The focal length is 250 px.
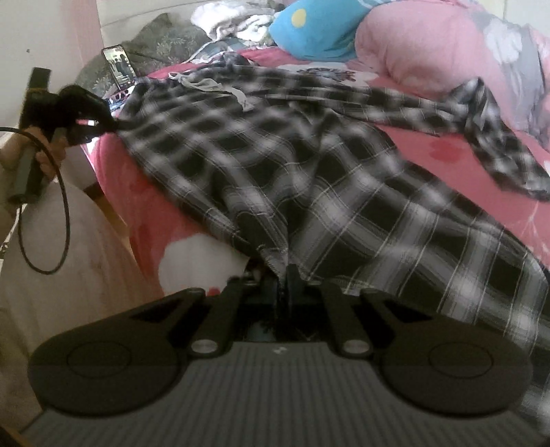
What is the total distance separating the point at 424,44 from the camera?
37.5 centimetres

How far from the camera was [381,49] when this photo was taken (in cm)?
46.3

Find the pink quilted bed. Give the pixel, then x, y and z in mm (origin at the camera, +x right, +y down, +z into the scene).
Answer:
[447, 148], at (237, -89, 302)

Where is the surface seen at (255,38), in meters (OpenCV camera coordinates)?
(-0.079, -0.597, 0.747)

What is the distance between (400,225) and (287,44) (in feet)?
2.13

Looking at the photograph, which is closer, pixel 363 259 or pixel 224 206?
pixel 363 259

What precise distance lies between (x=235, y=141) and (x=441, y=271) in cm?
24.4

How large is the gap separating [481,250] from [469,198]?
0.312 ft

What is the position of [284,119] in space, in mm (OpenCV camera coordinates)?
(7, -119, 321)

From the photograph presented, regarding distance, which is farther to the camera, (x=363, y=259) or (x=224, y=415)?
(x=363, y=259)

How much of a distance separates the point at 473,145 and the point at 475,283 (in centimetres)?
27.4

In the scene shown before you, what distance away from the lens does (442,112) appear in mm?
338

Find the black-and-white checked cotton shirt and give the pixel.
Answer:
(309, 172)

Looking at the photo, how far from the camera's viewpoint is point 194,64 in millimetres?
658

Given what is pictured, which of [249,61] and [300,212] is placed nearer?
[300,212]

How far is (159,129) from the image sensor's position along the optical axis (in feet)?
1.06

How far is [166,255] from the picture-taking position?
0.20 meters

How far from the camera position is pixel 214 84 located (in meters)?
0.45

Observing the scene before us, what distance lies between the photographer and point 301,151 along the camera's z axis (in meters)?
0.27
